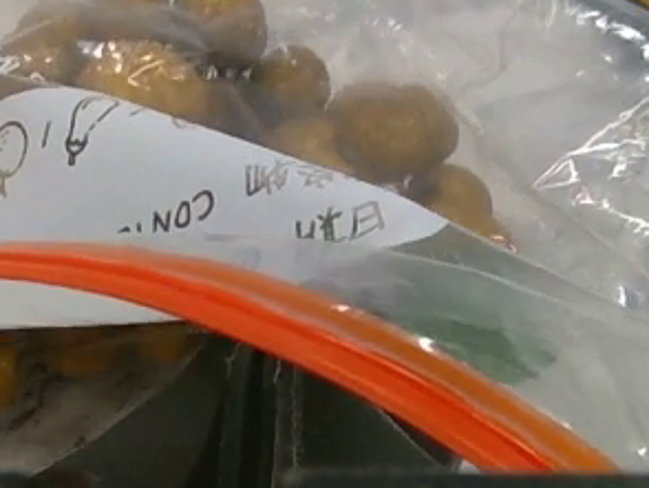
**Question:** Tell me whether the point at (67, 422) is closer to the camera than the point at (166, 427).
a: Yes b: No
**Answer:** b

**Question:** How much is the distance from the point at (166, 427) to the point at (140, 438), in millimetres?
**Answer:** 4 mm

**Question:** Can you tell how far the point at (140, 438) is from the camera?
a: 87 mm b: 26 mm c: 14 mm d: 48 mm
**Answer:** a

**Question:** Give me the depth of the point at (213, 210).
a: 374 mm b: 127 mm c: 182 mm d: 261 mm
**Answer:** b

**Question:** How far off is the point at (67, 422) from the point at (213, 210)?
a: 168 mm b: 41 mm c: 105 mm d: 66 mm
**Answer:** c

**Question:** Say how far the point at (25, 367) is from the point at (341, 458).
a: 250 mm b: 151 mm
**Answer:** b

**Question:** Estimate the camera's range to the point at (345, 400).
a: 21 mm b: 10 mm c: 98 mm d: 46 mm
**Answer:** c

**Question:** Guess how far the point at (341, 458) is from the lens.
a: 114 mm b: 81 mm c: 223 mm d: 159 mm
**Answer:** b

